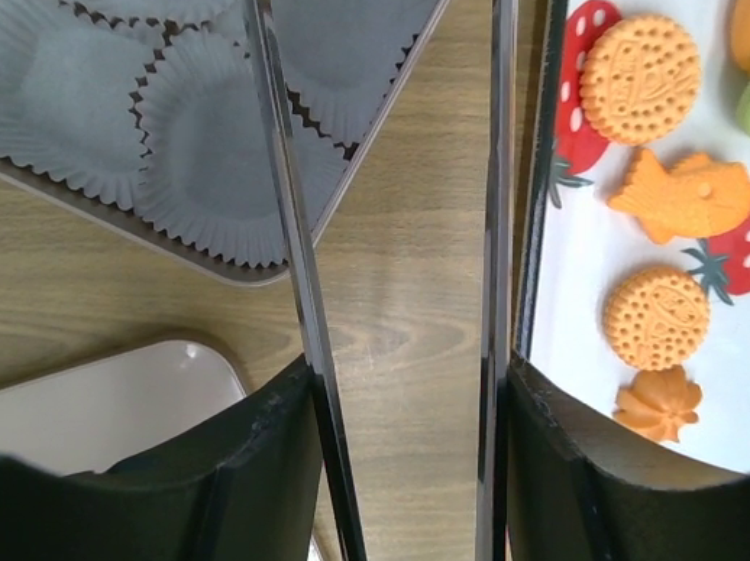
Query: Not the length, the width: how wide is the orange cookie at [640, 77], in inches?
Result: About 1.9 inches
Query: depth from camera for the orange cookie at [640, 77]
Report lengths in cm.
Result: About 21.9 centimetres
